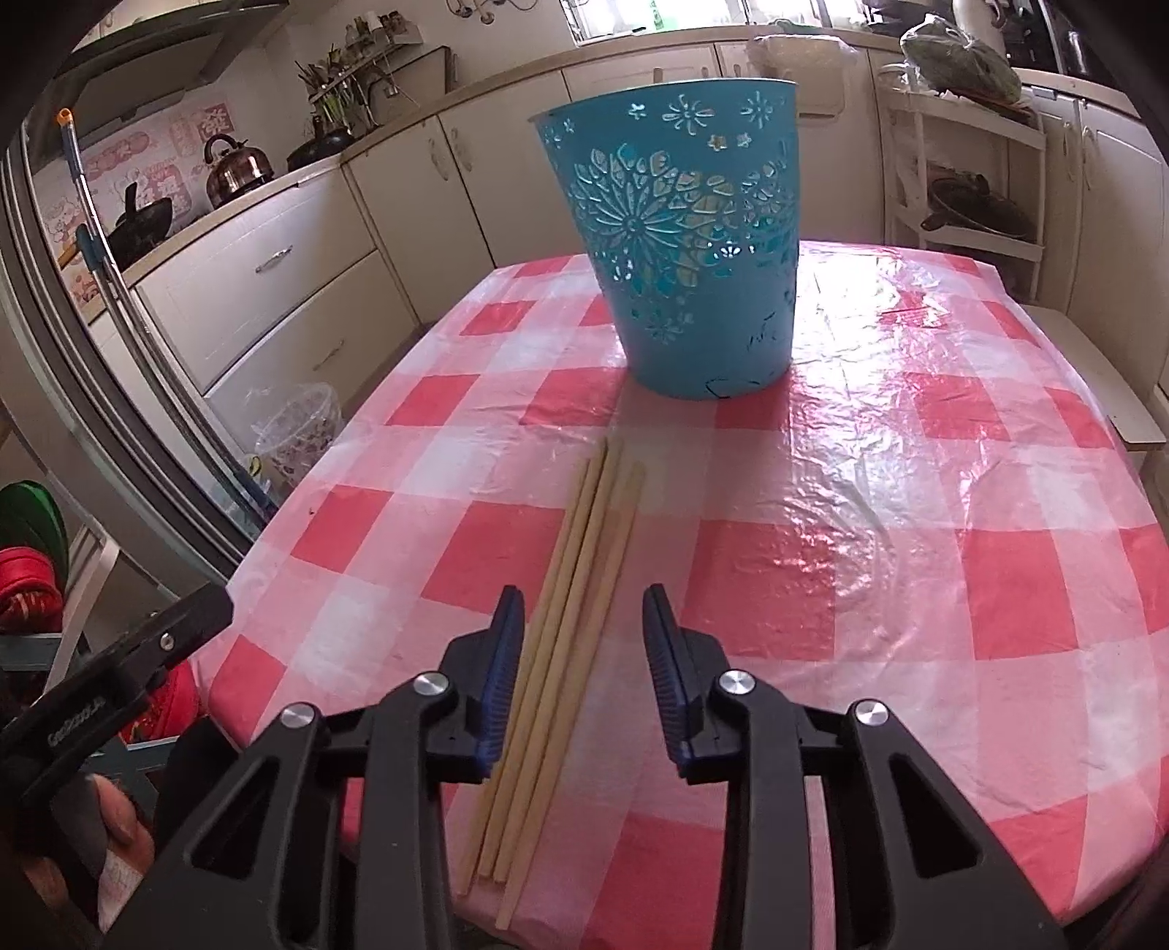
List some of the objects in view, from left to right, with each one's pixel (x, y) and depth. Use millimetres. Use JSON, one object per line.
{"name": "white kitchen cabinet", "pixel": [240, 298], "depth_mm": 791}
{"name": "plastic bag", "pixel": [301, 422], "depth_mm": 885}
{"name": "white kitchen cabinet", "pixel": [349, 330], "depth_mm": 1161}
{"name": "white kitchen cabinet", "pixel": [412, 189], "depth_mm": 1045}
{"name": "wooden chopstick", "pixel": [486, 798], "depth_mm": 116}
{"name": "white kitchen cabinet", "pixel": [523, 213], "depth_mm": 1070}
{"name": "blue plastic basket", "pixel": [682, 198], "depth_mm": 145}
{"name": "white kitchen cabinet", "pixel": [842, 199], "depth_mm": 794}

